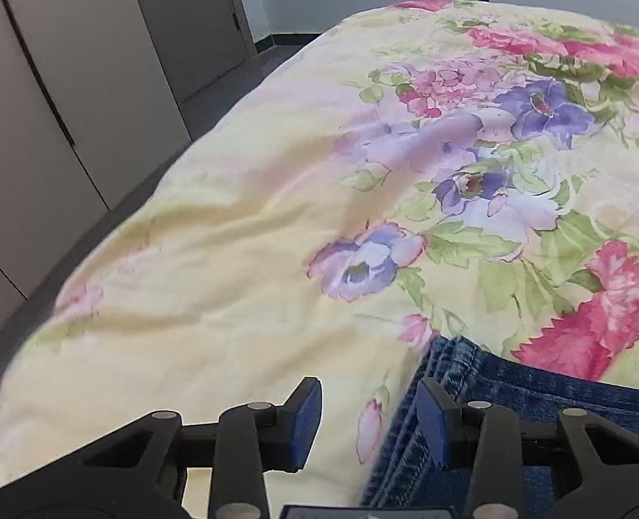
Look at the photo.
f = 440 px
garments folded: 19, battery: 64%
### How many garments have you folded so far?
You have folded 19 garments so far.

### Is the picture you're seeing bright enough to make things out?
Yes, the scene is evenly lit and easy to make out.

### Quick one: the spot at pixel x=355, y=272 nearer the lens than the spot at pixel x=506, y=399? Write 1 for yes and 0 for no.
0

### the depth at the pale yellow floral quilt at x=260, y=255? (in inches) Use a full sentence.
Measured from the camera, the pale yellow floral quilt at x=260, y=255 is 10.9 inches away.

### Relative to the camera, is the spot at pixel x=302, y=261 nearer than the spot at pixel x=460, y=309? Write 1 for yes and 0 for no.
0

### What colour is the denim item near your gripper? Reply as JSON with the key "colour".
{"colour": "dark blue"}

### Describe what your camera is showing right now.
Your open gripper is over a bed with a floral cover, with some folded dark blue denim near one of its fingers and grey cabinet-like panels off to the left.

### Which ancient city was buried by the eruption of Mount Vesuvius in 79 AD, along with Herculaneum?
Pompeii

